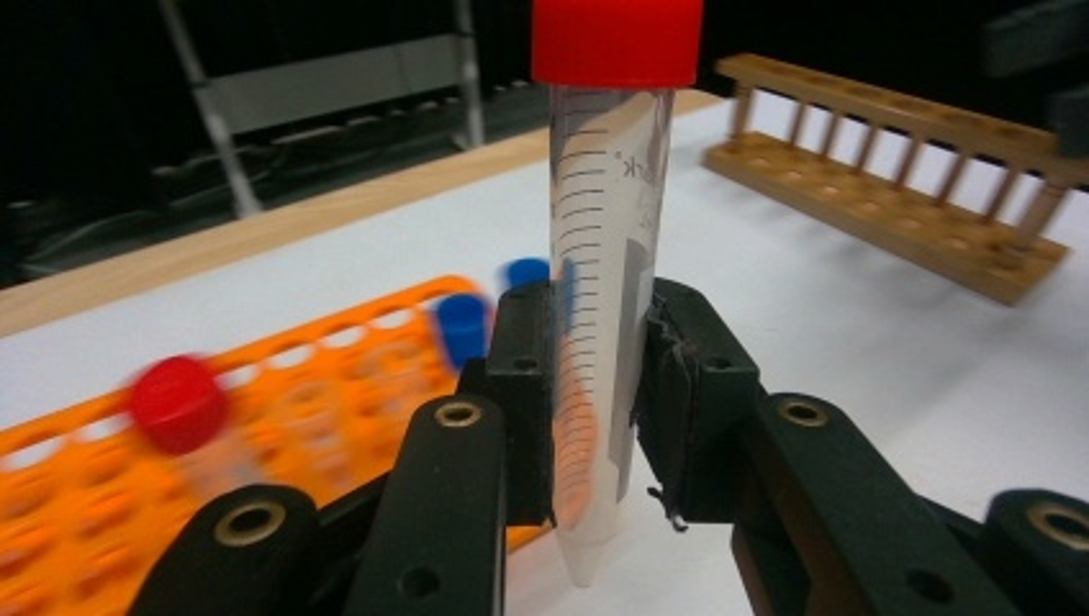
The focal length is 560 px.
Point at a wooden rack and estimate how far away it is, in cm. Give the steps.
Location: (992, 255)
Edge pixels: (731, 123), (1046, 224)
Span in the image = √((1046 − 731)² + (224 − 123)²) = 331 px
True span ≈ 21.3 cm
Depth = focal length × true span ÷ span in the image = 560 × 21.3 ÷ 331 = 36.0 cm
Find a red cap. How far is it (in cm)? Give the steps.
Location: (609, 44)
Edge pixels: (532, 43), (697, 43)
Span in the image = 697 − 532 = 165 px
True span ≈ 1.9 cm
Depth = focal length × true span ÷ span in the image = 560 × 1.9 ÷ 165 = 6.4 cm
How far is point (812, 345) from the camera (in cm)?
30.3
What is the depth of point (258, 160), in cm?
188.5
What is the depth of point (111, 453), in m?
0.20
